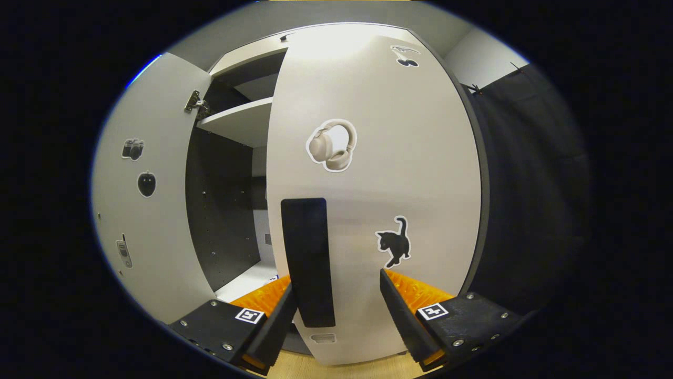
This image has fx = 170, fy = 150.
Question: Estimate depth: the spot at (319, 196).
Answer: 13.3 cm

Question: For this image, is the camera closer to the spot at (243, 111) or not, when compared with the spot at (253, 198)? Return a boolean.
Answer: true

Question: For this image, determine the depth of the spot at (415, 215).
Answer: 13.2 cm

Question: How much distance separates the camera from the spot at (479, 232)?
Answer: 13.0 cm

Question: camera to the spot at (361, 311) distance pls
Answer: 13.4 cm

Question: Distance of the spot at (414, 117) from the lens?
Answer: 12.9 cm

Question: Judging from the image, how far is the spot at (319, 196) from the spot at (415, 215)?
Answer: 8.2 cm

